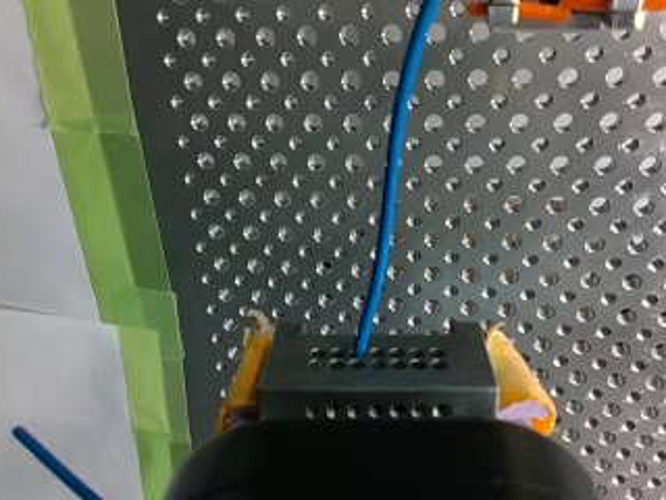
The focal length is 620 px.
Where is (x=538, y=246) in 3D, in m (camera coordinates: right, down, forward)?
(0.104, -0.002, 0.314)

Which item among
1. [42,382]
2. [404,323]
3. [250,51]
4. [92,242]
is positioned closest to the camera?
[250,51]

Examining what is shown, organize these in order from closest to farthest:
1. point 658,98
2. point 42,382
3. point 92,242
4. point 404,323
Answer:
point 658,98 → point 404,323 → point 92,242 → point 42,382

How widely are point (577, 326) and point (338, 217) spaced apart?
0.460ft

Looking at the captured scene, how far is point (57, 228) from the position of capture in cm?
37.5

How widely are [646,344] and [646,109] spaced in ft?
0.41

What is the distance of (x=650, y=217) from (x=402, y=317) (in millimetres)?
136

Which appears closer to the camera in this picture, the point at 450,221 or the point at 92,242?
the point at 450,221

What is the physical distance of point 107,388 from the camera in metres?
0.42

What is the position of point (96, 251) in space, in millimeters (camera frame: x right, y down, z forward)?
(-137, 1, 375)

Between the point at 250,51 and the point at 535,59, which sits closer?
the point at 535,59

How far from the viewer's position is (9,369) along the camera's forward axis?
0.44 metres

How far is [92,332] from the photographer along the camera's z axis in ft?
1.32

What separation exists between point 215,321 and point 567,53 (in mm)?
240

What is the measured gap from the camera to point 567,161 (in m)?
0.29

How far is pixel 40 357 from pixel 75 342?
3.3 centimetres

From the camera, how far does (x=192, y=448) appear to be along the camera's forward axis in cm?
42.5

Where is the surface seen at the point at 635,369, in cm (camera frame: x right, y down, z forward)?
(16.4, 6.5, 33.1)

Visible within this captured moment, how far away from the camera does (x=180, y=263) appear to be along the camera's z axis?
36.6cm

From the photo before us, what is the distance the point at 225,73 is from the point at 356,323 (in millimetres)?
151

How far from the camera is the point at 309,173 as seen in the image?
1.069 feet

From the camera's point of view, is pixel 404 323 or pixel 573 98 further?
pixel 404 323

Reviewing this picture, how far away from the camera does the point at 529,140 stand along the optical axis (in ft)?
0.96
